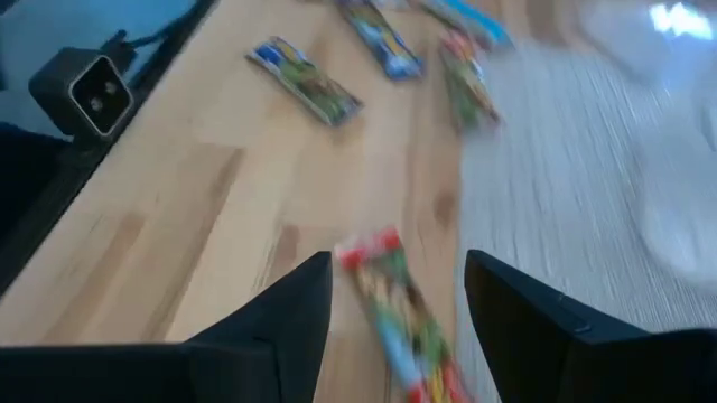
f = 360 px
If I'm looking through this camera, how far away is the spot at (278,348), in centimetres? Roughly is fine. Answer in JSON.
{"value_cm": 6}
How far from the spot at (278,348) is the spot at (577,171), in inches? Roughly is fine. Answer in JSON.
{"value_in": 12}
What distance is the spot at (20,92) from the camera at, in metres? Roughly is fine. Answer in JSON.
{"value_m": 0.28}
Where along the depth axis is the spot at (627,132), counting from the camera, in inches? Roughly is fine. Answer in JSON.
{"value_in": 13}
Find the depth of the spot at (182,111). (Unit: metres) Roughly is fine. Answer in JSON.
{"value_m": 0.29}
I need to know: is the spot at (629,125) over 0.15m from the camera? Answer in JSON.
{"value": true}
